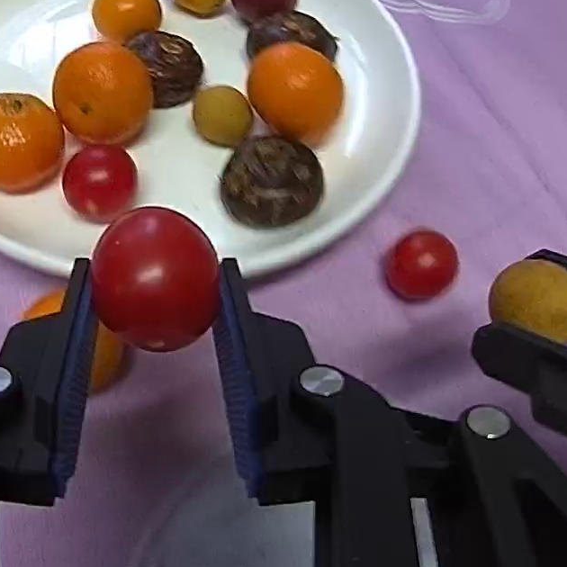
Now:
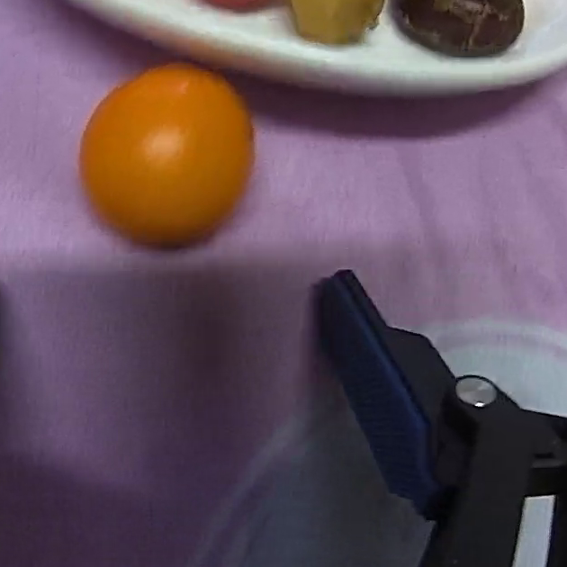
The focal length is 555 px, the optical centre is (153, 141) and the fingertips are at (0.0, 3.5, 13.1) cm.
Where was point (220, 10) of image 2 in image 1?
[96, 225]
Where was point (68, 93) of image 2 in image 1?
[2, 295]
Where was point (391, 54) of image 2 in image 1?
[222, 233]
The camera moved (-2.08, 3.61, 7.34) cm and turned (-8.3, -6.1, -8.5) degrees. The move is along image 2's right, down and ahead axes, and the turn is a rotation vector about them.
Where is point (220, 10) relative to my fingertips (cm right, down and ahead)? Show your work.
In image 1: (96, 225)
Lens distortion: small
With the camera's turn undone = (96, 225) rotated by (8.3, 6.1, 8.5) degrees = (150, 139)
Shift in y = 139 − 10 = 129 px
Pixels from centre = 139 − 141 = -2 px
Depth = (focal length × move down − pixels from centre × move ahead) ÷ shift = (555 × 3.61 − (-2) × 7.34) ÷ 129 = (2003.55 − (-14.68)) ÷ 129 = 2018.23 ÷ 129 = 15.6 cm
Right of the camera ≈ 2.0 cm
Down from the camera ≈ -3.8 cm
From the fingertips = (right, down, depth) − fingertips = (2.0, -3.8, 15.6) − (0.0, 3.5, 13.1) = (2.0, -7.3, 2.5) cm
Between the fingers? no
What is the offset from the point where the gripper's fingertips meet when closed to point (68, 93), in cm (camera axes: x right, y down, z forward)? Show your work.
In image 1: (2, 295)
Lens distortion: too large to triangulate
Estimated depth ≈ 14.9 cm
Right of the camera = (x − centre x) × depth ÷ focal length = (68 − 153) × 14.9 ÷ 555 = -2.3 cm
Down from the camera = (y − centre y) × depth ÷ focal length = (93 − 141) × 14.9 ÷ 555 = -1.3 cm
From the fingertips = (right, down, depth) − fingertips = (-2.3, -1.3, 14.9) − (0.0, 3.5, 13.1) = (-2.3, -4.8, 1.8) cm
Between the fingers? no
